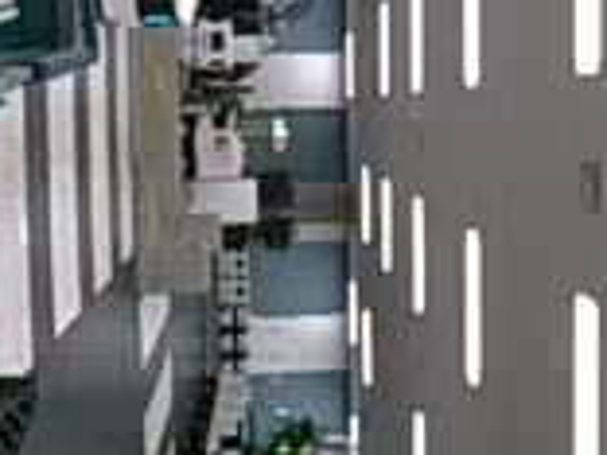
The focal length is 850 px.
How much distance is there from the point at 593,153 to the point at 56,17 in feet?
13.379

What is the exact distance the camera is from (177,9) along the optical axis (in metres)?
3.644

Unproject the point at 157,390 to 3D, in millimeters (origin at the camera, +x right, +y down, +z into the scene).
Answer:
(-1309, 1460, 7889)

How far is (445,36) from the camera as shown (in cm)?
741.7

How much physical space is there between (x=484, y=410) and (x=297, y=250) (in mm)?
5012

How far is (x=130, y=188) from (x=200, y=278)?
3.244 ft

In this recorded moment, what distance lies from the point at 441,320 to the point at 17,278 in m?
5.111

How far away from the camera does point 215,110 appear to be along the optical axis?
9.505 m

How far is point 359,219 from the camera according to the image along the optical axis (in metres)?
10.948

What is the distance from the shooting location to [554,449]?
16.370 ft

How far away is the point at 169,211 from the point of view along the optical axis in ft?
25.207

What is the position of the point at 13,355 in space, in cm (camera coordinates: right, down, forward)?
(-115.3, 50.4, 349.1)

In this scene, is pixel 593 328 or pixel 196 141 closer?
pixel 593 328

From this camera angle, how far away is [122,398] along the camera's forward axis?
6050 mm

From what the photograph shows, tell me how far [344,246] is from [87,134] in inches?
262.28

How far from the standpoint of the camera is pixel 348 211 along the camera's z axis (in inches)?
439.99

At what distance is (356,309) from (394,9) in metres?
3.834

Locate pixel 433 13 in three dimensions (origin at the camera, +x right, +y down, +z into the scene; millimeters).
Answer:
(1244, -2049, 7857)

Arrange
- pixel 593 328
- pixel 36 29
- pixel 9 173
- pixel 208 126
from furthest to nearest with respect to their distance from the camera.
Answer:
pixel 208 126, pixel 593 328, pixel 9 173, pixel 36 29

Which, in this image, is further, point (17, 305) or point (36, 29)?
point (17, 305)

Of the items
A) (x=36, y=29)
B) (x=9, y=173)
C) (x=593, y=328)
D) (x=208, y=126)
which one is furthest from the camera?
(x=208, y=126)

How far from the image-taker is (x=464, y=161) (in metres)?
6.980

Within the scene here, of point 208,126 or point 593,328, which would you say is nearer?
point 593,328
